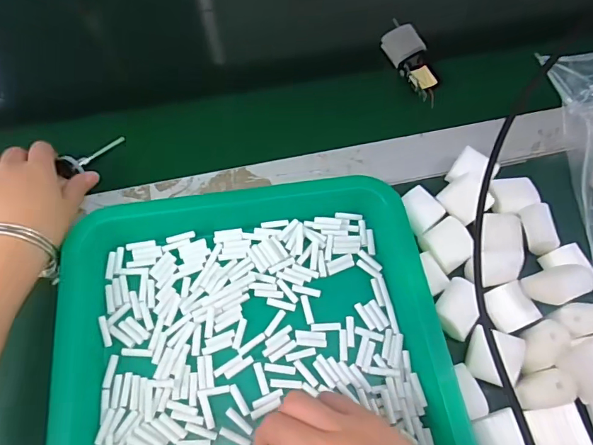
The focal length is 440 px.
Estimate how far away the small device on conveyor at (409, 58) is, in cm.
46.0
